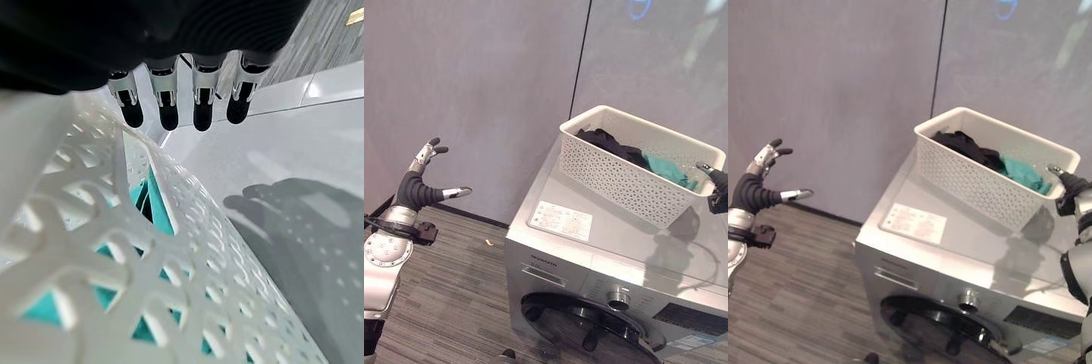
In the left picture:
The spot at pixel [54, 160] appears at a camera distance of 2.7in.
Taking depth into account, the spot at pixel [89, 123] and the spot at pixel [65, 242] are 1.7in apart.
The z-distance from the camera to the spot at pixel [186, 273] is 2.6in.
The 3D distance between the spot at pixel [54, 160] and the spot at pixel [68, 234] comes to 1.0in.
In this image, the depth of the spot at pixel [65, 242] is roughly 2.1in.
The distance from the spot at pixel [57, 103] to the spot at pixel [114, 222] is 1.7in.
The distance between the lens and the spot at pixel [114, 222] is 2.4in.
